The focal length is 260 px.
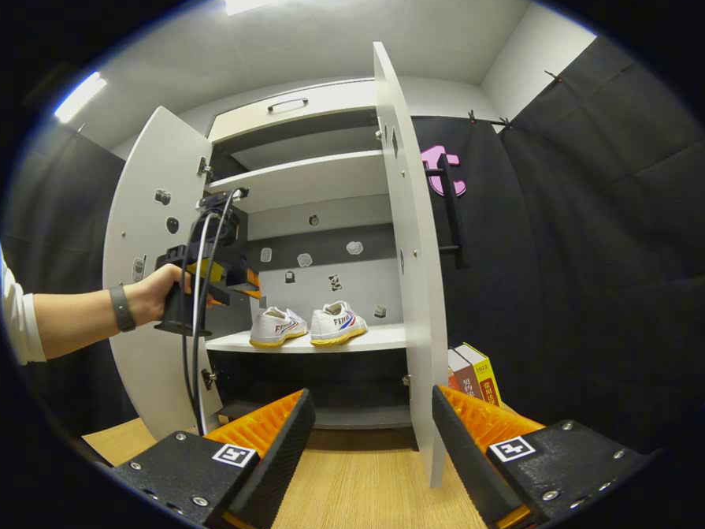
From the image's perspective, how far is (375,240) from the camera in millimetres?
801

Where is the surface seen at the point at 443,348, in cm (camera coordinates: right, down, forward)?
(8.1, 8.5, 20.2)

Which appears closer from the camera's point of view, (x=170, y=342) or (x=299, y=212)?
(x=170, y=342)

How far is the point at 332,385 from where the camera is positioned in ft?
2.17

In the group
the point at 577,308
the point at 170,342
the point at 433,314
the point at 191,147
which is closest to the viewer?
the point at 433,314

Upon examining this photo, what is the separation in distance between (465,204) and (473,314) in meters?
0.50

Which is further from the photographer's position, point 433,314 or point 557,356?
point 557,356

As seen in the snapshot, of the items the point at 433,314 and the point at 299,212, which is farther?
the point at 299,212

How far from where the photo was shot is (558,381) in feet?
2.16

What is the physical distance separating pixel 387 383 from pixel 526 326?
62.9cm

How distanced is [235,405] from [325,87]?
102.3 centimetres

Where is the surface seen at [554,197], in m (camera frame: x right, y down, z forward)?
(0.819, -0.324, 0.743)

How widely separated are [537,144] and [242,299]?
4.641 feet

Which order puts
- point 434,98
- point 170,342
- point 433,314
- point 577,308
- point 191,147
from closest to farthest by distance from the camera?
point 433,314, point 170,342, point 191,147, point 577,308, point 434,98

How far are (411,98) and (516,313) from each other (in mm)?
1765

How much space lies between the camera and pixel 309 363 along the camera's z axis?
0.71m

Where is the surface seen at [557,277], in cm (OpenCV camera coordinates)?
(81.4, 4.9, 75.1)

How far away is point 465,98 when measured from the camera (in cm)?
145.9

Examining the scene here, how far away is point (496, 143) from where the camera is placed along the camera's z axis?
954mm

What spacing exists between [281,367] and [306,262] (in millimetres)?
401

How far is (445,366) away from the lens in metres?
0.20

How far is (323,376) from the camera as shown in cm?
70.0

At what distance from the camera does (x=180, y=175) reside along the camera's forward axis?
1.505ft
